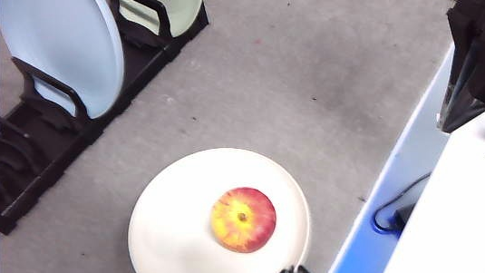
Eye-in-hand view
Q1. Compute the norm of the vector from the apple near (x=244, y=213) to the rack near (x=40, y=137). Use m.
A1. 0.291

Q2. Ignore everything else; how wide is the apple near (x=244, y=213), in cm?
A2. 7.5

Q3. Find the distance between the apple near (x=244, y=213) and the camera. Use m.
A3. 0.475

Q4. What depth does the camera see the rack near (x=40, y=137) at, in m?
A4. 0.532

